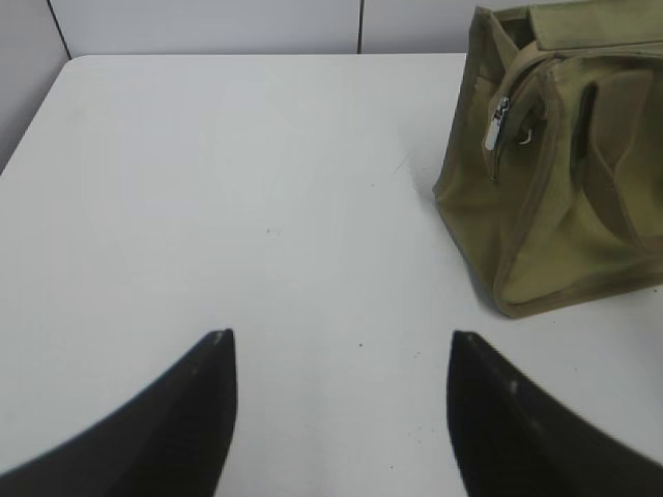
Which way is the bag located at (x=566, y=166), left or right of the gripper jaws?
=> right
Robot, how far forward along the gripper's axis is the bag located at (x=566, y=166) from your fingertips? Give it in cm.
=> 21.5 centimetres
